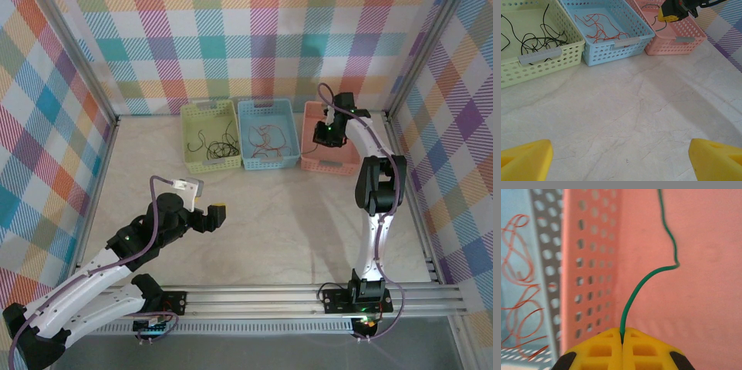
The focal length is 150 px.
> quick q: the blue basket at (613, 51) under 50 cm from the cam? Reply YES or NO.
YES
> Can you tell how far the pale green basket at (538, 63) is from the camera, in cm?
Somewhere near 31.1 cm.
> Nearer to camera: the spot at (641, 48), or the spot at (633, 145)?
Closer: the spot at (633, 145)
